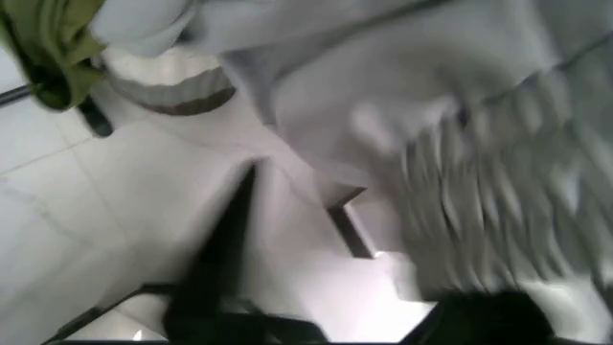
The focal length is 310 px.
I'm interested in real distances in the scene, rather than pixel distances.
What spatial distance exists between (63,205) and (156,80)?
0.38 meters

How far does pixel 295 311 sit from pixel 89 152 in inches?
22.35

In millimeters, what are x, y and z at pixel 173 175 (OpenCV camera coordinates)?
(-287, 4, 679)

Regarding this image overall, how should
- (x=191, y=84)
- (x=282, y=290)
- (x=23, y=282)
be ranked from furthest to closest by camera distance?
1. (x=282, y=290)
2. (x=23, y=282)
3. (x=191, y=84)

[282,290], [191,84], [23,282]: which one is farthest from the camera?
[282,290]

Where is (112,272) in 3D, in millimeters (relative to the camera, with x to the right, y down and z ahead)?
(-375, 194, 600)

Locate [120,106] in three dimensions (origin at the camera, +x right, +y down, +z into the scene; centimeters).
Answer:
(-39.6, -14.4, 66.1)

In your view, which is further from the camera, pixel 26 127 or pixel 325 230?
pixel 325 230

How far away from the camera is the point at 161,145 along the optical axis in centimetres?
68.0

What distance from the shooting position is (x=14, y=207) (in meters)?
0.56

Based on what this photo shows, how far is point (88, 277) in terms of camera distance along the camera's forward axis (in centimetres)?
58.3

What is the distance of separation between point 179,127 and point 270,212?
28.6 centimetres

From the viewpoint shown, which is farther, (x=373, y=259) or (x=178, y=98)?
(x=373, y=259)

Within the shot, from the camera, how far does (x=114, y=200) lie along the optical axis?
24.59 inches

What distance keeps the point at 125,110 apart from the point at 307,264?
0.54 meters

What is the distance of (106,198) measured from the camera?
620mm

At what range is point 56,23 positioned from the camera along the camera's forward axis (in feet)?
0.81

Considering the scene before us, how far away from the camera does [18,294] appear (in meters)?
0.54

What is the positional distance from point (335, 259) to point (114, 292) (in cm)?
49.1

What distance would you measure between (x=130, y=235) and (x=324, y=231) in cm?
43.9

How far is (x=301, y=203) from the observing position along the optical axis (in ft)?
2.57

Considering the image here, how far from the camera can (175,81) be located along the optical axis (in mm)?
433

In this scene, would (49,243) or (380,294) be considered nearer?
(49,243)
